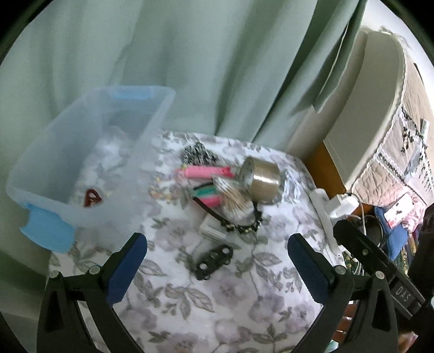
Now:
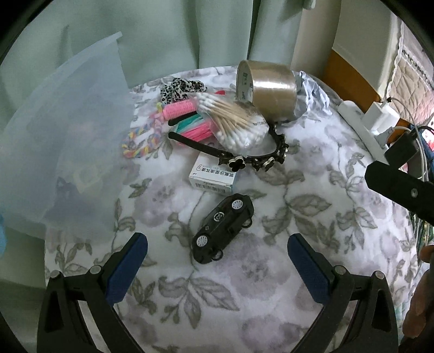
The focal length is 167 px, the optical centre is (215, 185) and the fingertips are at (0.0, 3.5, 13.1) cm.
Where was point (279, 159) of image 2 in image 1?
[254, 229]
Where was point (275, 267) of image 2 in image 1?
[239, 290]
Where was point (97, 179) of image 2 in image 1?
[127, 204]
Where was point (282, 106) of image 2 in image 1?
[266, 195]
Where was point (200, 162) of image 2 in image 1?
[208, 220]
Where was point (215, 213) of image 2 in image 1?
[212, 252]
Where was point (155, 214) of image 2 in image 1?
[170, 244]
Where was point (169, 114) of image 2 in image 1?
[189, 174]
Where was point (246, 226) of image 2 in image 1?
[226, 264]
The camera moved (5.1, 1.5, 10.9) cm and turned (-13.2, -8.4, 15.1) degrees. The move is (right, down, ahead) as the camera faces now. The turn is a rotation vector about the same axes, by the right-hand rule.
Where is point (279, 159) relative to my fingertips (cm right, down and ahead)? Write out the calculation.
In image 1: (254, 229)
Lens distortion: too large to triangulate
Depth ≈ 17.2 cm
Right of the camera ≈ 6.9 cm
Down from the camera ≈ -2.8 cm
From the fingertips = (right, down, depth) - fingertips = (6.9, -2.8, 17.2) - (0.0, 3.5, 13.1) = (6.9, -6.3, 4.1) cm
Would closing now pinch that exact spot? no
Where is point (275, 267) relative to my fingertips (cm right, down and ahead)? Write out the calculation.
In image 1: (239, 290)
Lens distortion: too large to triangulate
Depth ≈ 14.3 cm
Right of the camera ≈ 5.8 cm
Down from the camera ≈ 8.0 cm
From the fingertips = (right, down, depth) - fingertips = (5.8, 8.0, 14.3) - (0.0, 3.5, 13.1) = (5.8, 4.5, 1.2) cm
Would closing now pinch that exact spot? no
